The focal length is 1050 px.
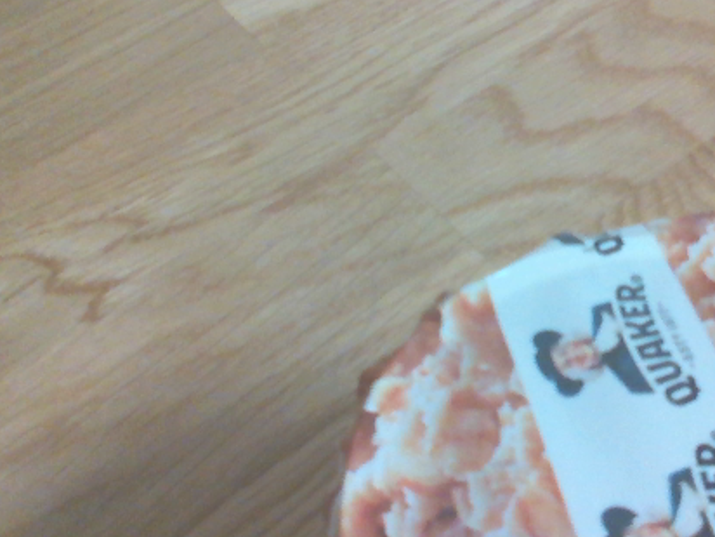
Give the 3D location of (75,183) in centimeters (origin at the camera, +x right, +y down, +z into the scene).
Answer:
(-7.3, -2.2, 28.3)

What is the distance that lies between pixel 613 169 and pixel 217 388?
0.399ft

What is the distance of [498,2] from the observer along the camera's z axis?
1.054 ft

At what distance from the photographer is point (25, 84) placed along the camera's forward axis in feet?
0.987

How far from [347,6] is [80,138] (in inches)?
3.51

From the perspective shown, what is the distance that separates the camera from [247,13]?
1.043 feet

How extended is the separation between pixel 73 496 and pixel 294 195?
9.3 cm

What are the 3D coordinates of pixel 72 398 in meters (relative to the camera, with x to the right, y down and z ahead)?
(-0.065, 0.030, 0.249)

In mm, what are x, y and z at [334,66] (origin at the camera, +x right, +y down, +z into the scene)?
(-7, -59, 306)

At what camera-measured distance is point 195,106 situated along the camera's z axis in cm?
29.8

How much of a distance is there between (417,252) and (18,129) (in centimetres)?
11.3

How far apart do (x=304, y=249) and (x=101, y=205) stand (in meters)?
0.054

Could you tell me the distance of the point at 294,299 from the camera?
263mm

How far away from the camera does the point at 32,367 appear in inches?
9.97

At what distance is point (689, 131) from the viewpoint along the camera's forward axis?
292 mm

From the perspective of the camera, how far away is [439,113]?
29.6 cm

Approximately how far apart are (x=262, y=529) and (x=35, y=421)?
58 mm

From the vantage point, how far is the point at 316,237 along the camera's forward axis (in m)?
0.273
